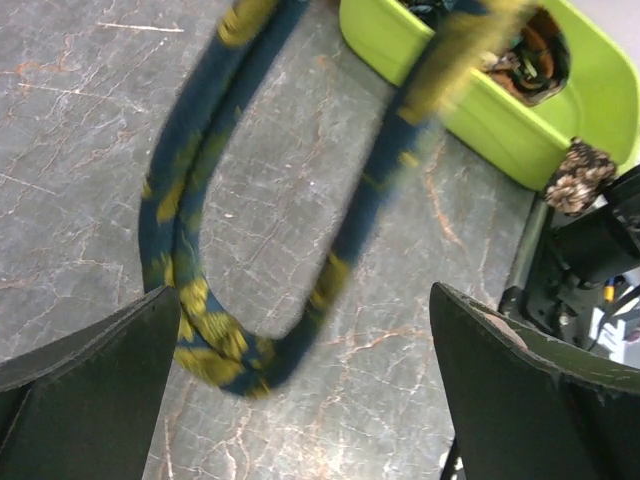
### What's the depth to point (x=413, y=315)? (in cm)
34.1 centimeters or so.

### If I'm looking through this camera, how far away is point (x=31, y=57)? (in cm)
I'd estimate 30.7 centimeters.

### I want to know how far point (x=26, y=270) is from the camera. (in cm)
Close to 24.5 centimeters.

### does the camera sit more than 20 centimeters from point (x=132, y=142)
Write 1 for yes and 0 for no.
1

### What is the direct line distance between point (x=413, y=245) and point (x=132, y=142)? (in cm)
They're about 23.8 centimeters apart.

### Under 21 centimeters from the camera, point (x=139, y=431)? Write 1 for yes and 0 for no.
1

